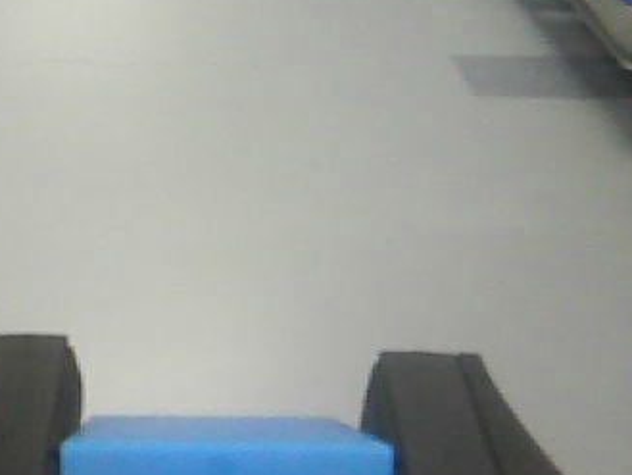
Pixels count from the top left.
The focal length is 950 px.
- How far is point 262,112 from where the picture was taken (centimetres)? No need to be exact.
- 170 cm
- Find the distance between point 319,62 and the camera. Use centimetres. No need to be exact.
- 184 cm
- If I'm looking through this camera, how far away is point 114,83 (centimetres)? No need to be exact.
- 164 cm
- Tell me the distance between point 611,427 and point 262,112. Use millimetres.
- 760 mm
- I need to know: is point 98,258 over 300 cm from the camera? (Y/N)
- N
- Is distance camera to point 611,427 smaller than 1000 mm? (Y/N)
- N
